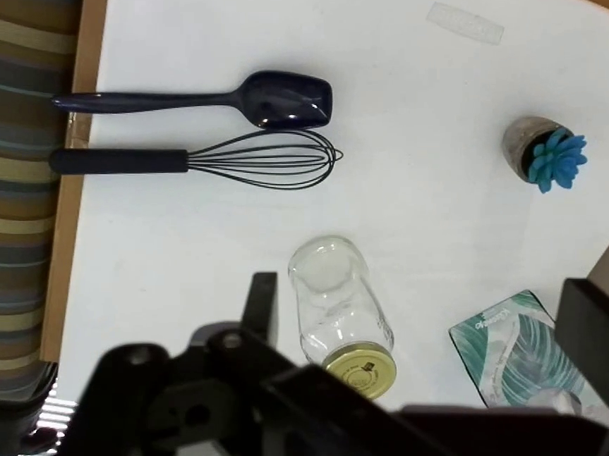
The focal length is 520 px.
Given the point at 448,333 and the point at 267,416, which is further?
the point at 448,333

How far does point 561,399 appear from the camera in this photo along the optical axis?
0.551 meters

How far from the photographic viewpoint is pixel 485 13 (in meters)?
0.471

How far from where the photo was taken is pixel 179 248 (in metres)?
0.561

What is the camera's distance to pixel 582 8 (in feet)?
1.574

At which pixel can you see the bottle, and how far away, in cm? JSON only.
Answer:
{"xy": [336, 309], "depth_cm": 46.5}

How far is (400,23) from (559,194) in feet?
0.923

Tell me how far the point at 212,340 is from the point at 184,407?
15 millimetres

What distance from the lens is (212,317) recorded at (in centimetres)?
61.4

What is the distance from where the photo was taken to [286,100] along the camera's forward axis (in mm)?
455

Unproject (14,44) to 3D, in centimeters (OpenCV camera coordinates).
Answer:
(-26.2, -16.6, 48.4)

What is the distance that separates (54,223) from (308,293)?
0.304m

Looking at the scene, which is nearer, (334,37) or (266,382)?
(266,382)

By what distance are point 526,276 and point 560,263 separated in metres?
0.046

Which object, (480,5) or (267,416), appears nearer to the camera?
(267,416)

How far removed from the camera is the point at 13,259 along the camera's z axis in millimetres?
597

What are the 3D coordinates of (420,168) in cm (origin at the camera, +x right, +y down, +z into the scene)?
(12.3, -6.3, 54.7)

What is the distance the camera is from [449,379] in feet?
2.389
